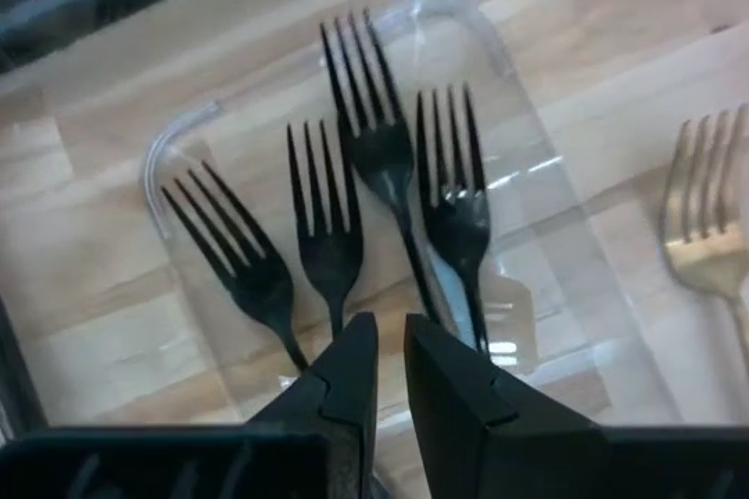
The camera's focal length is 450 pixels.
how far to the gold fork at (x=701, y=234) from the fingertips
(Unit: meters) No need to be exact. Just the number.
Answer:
0.12
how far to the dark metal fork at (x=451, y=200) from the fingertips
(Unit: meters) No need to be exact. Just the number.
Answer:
0.07
